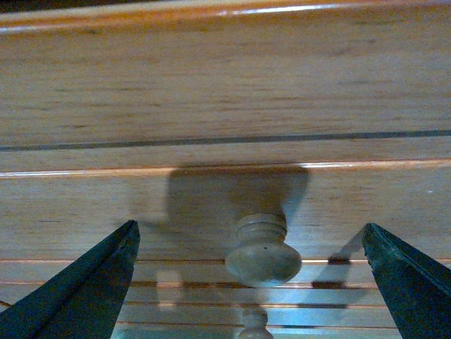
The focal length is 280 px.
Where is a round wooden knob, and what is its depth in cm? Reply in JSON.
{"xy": [263, 261], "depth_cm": 8.3}
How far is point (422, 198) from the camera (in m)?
0.084
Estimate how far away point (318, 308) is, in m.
0.169
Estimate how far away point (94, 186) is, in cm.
8.4
